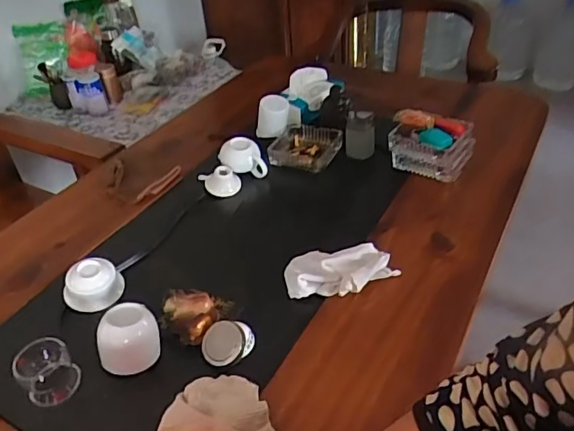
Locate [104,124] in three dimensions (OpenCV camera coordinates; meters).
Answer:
(-0.537, -0.269, 1.512)

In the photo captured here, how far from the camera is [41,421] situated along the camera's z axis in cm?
59.9

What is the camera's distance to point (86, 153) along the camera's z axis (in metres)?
1.225

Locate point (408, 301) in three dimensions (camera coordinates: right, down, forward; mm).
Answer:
(171, 120, 719)

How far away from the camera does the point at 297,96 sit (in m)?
1.113

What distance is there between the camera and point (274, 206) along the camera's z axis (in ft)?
3.127

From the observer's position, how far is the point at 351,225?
0.929 metres

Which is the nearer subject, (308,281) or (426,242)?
(308,281)

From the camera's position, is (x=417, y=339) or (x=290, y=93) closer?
(x=417, y=339)

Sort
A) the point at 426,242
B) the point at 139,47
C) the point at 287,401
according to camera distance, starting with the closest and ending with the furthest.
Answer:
the point at 287,401
the point at 426,242
the point at 139,47

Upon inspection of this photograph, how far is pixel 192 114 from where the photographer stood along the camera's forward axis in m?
1.159

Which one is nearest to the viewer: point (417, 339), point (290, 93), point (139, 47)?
point (417, 339)

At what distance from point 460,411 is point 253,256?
568mm

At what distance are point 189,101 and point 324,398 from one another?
117.7 centimetres

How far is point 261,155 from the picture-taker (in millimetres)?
980

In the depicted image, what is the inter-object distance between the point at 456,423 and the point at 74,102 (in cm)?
152.2

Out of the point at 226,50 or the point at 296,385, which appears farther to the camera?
the point at 226,50

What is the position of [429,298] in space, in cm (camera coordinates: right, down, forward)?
(20.1, 11.7, 72.3)

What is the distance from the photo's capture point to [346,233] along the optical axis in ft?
3.013

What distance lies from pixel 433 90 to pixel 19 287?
103.3 centimetres

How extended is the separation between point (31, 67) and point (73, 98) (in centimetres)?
20.8

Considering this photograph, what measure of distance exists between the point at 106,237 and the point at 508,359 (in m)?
0.695

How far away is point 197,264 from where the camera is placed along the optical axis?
876mm
